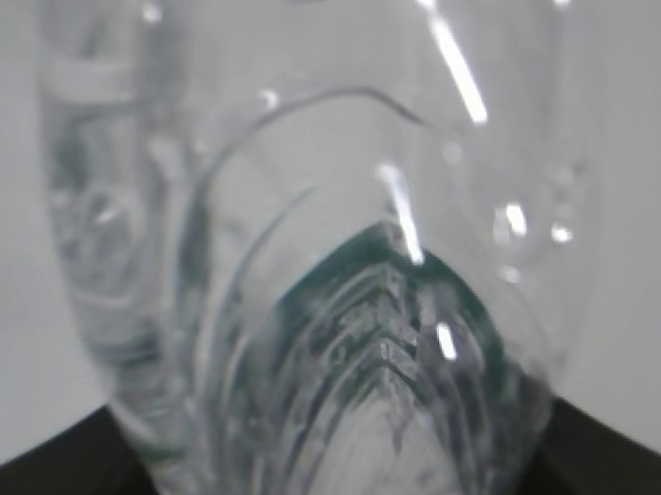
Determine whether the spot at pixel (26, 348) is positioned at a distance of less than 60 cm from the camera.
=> yes
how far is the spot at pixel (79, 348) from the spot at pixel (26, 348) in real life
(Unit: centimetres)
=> 3.9
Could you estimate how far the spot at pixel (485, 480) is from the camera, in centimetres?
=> 8.7
